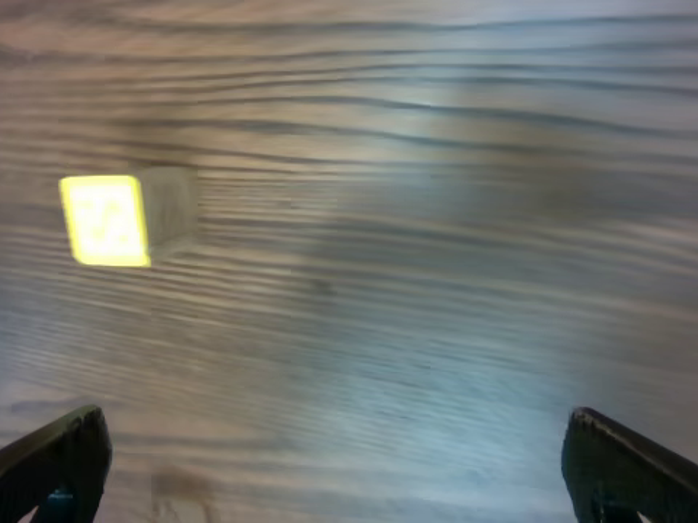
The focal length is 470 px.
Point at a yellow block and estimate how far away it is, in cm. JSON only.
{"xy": [102, 198], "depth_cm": 15.0}
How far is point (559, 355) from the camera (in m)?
0.149
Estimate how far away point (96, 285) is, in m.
0.202
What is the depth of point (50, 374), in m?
0.227
